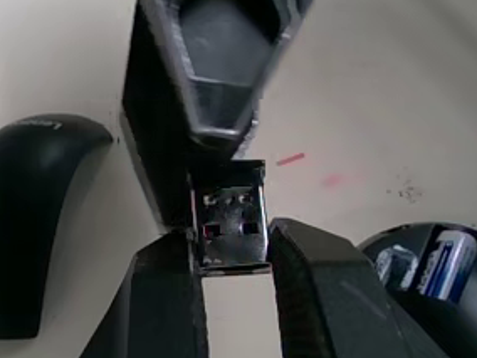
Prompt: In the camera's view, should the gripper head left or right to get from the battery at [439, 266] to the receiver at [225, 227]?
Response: left

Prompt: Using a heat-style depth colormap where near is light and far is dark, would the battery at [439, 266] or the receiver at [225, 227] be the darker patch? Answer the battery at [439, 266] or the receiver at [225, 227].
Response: the battery

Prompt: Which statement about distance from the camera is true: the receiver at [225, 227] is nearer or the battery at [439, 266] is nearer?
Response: the receiver is nearer

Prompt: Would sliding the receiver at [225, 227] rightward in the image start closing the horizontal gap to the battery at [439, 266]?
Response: yes

